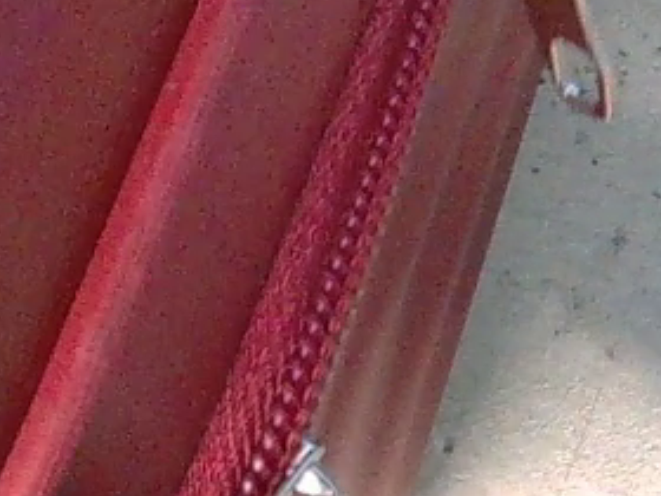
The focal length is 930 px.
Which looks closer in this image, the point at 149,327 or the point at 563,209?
the point at 149,327

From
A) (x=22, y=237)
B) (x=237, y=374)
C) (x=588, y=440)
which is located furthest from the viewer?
(x=588, y=440)

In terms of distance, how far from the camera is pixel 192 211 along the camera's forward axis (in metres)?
0.07

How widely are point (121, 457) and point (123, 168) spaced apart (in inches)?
0.91

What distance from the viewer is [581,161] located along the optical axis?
203 mm

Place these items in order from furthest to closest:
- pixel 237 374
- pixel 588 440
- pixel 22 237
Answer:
pixel 588 440
pixel 237 374
pixel 22 237

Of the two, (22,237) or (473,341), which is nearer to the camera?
(22,237)

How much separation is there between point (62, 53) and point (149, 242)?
0.01m

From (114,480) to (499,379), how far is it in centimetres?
13.3

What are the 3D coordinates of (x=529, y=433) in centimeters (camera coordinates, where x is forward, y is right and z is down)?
(19.1, 4.1, 3.8)

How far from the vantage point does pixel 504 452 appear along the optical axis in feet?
0.63

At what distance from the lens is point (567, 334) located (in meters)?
0.19

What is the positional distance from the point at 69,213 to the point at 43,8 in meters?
0.01

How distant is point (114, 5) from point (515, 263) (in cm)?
14.9

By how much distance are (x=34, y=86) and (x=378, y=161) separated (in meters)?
0.04

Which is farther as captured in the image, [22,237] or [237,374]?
[237,374]

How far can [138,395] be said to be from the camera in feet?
0.24

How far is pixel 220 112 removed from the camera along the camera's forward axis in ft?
0.23

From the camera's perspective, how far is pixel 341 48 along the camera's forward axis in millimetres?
86

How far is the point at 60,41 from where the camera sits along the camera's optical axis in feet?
0.20

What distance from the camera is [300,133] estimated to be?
0.09 meters

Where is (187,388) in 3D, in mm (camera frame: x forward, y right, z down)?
(80, -12, 12)

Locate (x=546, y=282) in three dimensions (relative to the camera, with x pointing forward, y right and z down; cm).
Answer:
(19.8, 4.6, 0.7)
